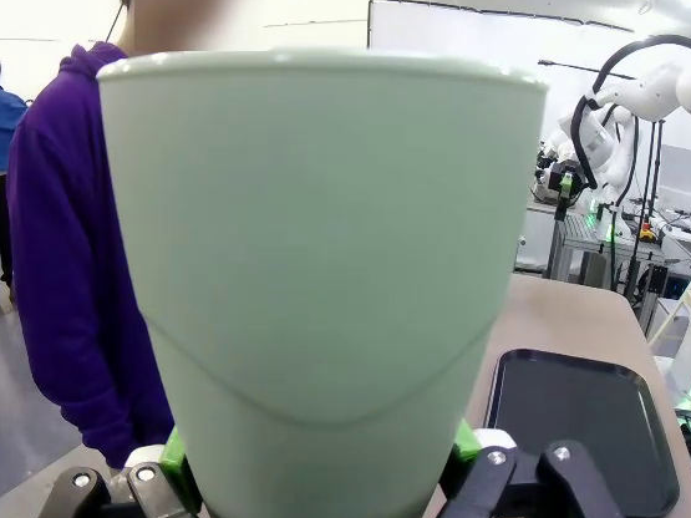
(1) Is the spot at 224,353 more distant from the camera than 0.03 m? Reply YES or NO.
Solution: YES.
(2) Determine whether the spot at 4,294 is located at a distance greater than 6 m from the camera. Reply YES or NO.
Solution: NO.
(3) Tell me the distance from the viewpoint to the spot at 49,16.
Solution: 3.79 m.
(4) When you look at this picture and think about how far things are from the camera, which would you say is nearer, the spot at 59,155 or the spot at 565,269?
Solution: The spot at 59,155.
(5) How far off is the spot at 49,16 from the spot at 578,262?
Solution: 5.64 m.
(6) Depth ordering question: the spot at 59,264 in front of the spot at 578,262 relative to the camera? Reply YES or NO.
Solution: YES.
